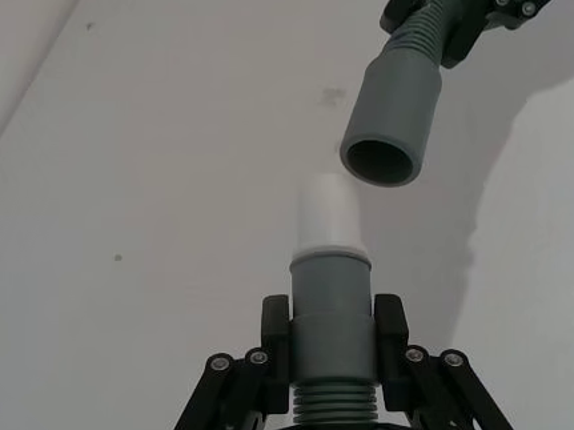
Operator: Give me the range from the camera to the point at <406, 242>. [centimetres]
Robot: Somewhere near 30.2 cm.
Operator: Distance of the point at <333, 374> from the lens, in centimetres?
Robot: It's 15.0 cm away.
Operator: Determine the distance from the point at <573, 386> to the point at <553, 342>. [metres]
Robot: Around 0.023 m.
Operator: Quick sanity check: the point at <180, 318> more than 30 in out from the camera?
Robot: No.
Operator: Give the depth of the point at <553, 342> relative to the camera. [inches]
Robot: That's 9.8 in.
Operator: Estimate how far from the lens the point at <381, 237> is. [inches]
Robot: I'd estimate 12.1 in.
